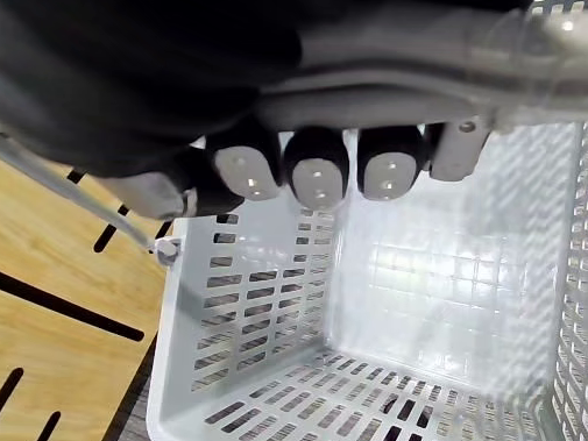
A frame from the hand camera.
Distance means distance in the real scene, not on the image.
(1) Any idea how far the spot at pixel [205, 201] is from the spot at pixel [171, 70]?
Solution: Approx. 1.9 inches
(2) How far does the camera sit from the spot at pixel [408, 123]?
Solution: Approx. 2.9 inches
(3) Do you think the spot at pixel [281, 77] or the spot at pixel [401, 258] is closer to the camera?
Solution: The spot at pixel [281, 77]
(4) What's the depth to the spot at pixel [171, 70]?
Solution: Approx. 2.1 inches
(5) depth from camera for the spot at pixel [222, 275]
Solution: Approx. 10.3 inches
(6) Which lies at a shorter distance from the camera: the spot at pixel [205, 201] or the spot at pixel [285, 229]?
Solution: The spot at pixel [205, 201]
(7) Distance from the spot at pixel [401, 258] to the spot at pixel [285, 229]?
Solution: Approx. 4.6 inches
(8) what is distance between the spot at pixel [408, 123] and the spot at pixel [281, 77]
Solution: Approx. 1.1 inches
